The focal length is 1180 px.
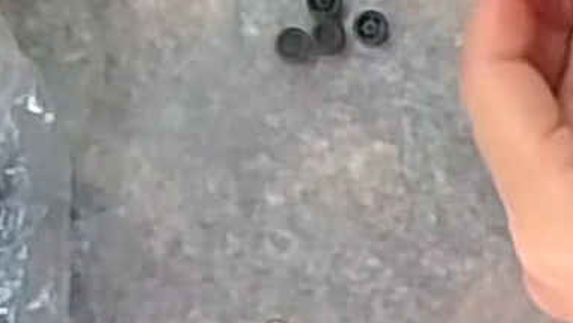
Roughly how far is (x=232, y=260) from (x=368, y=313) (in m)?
0.04

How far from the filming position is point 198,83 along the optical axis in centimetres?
30.8

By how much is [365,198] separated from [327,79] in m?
0.03

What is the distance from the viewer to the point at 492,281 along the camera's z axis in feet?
0.96

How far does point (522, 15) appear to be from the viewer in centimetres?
24.7

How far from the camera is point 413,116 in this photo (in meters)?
0.30

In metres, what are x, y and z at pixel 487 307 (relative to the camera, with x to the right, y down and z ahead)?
(0.050, 0.036, 0.293)

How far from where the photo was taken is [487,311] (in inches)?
11.52

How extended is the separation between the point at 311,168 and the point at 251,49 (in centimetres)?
3.5

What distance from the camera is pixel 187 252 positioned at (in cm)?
30.2

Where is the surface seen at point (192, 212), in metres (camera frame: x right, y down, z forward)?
(-0.024, 0.013, 0.304)

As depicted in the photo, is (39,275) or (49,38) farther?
(49,38)

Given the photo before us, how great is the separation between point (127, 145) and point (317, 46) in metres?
0.06

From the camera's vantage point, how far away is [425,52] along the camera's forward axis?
30.2 cm

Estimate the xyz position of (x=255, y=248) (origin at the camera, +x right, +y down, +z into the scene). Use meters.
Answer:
(-0.008, 0.022, 0.301)

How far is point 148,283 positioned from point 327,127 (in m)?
0.06

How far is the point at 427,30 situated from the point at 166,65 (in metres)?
0.07

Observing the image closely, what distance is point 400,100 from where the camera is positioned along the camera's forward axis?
30.3 cm

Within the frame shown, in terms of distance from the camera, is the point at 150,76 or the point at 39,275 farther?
the point at 150,76

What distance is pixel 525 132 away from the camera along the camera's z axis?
9.26 inches
